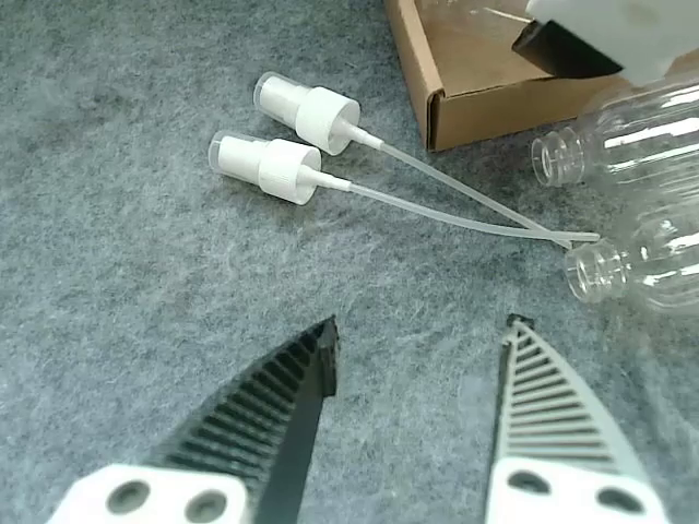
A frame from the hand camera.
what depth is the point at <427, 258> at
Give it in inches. 7.4 inches
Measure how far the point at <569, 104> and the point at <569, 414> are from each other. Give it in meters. 0.137 meters
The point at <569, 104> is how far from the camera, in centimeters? 18.8 centimeters
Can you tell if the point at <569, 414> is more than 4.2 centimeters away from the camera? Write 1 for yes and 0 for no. 1
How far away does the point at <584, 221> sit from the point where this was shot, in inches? 7.3 inches
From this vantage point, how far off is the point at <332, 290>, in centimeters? 18.9 centimeters
